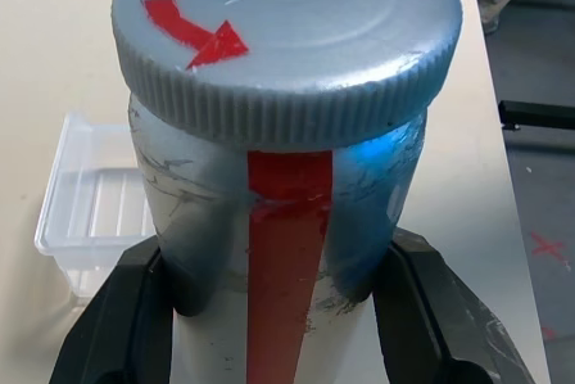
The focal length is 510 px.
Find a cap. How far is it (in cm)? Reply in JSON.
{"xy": [272, 37], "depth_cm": 6.7}
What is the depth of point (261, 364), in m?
0.112
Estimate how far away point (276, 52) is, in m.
0.065
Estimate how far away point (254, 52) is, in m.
0.065
